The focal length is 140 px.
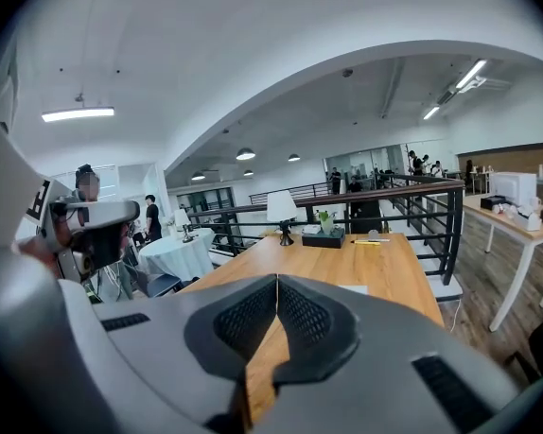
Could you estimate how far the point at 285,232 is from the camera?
3.246ft

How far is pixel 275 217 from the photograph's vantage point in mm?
890

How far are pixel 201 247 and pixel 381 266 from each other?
5.449ft

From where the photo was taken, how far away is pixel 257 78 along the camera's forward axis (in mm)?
1125

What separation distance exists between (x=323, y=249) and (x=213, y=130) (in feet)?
6.756

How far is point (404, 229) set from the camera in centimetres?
205.6

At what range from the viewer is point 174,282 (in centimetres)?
131.3

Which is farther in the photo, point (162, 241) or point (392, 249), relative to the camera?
point (162, 241)

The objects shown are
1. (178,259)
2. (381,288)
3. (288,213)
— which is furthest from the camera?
(178,259)

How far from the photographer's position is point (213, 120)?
1.627 meters

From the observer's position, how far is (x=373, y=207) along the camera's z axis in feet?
16.029

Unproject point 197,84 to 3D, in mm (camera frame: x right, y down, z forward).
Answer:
(-1296, -2184, 1695)

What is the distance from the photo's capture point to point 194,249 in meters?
1.492

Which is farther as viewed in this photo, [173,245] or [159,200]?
[159,200]

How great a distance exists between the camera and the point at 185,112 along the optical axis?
2.026 m

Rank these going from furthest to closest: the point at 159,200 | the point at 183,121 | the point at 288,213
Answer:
the point at 159,200 > the point at 183,121 > the point at 288,213

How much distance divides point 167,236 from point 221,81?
7.758ft

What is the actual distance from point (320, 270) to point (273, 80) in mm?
1629

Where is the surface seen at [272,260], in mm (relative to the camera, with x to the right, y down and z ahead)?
(7, 253, 818)

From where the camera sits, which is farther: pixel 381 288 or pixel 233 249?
pixel 233 249

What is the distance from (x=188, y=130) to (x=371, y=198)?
2.807 metres

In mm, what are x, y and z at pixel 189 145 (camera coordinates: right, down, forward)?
(-1396, -1184, 2073)

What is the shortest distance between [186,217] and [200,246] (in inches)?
14.66
